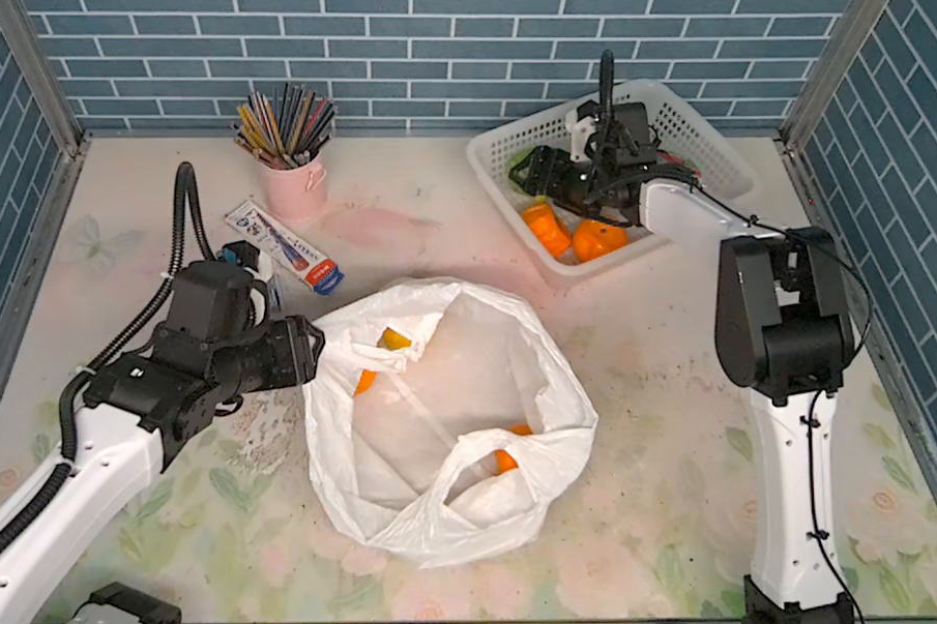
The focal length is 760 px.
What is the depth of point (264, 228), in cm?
109.6
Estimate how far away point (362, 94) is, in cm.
122.2
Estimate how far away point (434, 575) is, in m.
0.815
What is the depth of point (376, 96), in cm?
121.1
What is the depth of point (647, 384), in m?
0.959
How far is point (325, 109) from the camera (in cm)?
104.9
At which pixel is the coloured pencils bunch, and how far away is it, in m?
(289, 125), 1.072 m
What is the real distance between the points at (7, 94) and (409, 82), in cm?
59.1
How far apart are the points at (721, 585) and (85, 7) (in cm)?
108.6
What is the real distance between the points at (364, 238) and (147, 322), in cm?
50.6
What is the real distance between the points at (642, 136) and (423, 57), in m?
0.387
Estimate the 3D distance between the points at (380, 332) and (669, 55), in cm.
63.2
